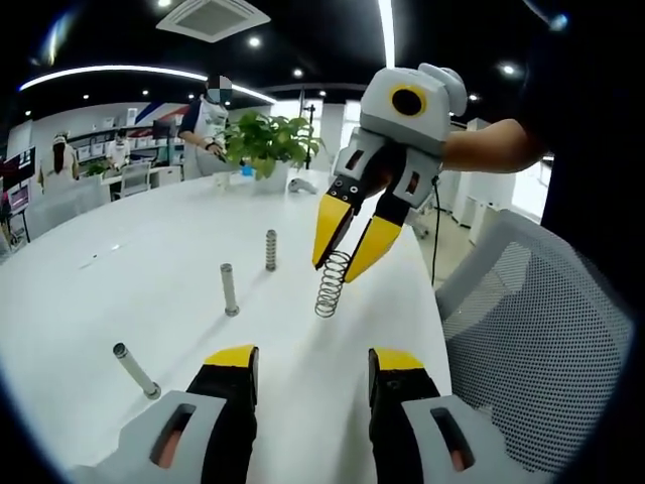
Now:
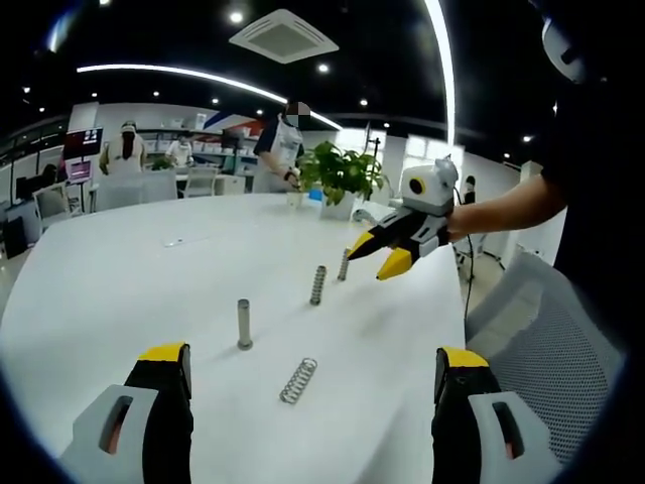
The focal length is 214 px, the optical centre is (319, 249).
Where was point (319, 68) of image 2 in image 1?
[250, 42]
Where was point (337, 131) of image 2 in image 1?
[271, 105]
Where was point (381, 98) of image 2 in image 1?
[315, 66]
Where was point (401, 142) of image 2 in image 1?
[339, 109]
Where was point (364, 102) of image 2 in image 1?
[298, 72]
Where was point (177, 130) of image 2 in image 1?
[109, 130]
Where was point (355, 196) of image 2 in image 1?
[288, 165]
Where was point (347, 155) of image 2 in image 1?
[274, 122]
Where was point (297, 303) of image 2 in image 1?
[214, 315]
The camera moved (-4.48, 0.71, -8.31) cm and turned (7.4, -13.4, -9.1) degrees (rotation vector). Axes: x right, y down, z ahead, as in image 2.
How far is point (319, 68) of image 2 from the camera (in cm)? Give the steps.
In image 1: (250, 42)
Lens distortion: too large to triangulate
Estimated depth: about 275.8 cm
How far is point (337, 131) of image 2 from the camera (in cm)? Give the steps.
In image 1: (271, 105)
Lens distortion: too large to triangulate
Estimated depth: about 519.6 cm
